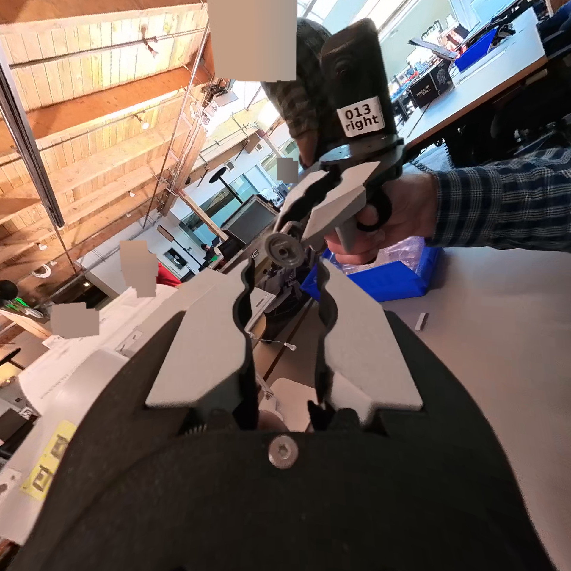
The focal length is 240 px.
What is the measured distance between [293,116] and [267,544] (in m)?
1.485

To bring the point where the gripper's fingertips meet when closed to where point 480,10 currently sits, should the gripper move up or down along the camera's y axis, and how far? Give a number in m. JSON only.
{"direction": "up", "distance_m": 4.291}

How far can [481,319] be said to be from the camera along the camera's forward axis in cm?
35.4

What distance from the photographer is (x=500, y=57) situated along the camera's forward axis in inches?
57.76

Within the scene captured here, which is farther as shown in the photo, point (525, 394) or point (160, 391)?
point (525, 394)

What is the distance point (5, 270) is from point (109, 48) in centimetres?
467.2

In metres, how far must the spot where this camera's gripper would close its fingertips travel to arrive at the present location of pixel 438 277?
0.442

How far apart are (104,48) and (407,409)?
4317 mm

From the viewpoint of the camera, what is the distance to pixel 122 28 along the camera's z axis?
2.693m

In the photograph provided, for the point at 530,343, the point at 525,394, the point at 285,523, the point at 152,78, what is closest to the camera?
the point at 285,523

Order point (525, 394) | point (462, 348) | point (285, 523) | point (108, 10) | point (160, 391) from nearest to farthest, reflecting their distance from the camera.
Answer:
point (285, 523), point (160, 391), point (525, 394), point (462, 348), point (108, 10)

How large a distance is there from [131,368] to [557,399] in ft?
1.224

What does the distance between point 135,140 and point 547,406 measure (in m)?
5.967

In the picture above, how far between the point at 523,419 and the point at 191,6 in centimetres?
439.9

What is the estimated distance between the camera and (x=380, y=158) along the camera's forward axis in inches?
7.73

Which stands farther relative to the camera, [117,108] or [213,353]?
[117,108]

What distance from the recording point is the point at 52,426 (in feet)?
1.094

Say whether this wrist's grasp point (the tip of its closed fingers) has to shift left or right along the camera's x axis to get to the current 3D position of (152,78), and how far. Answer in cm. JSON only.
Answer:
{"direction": "left", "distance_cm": 200.0}

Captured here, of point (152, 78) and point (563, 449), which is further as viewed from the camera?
point (152, 78)

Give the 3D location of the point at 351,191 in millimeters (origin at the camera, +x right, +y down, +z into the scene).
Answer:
(47, -66, 169)

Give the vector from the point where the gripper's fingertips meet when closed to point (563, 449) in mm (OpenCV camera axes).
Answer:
(250, 163, 64)

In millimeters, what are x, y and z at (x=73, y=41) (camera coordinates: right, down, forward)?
(-2149, -2465, 2423)

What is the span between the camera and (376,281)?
0.488m

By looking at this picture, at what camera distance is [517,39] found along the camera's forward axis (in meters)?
1.533

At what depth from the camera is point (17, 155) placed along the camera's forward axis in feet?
9.823

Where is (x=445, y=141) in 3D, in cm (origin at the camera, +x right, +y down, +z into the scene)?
(93.0, -83.3, 138.8)

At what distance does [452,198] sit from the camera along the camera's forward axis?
245 mm
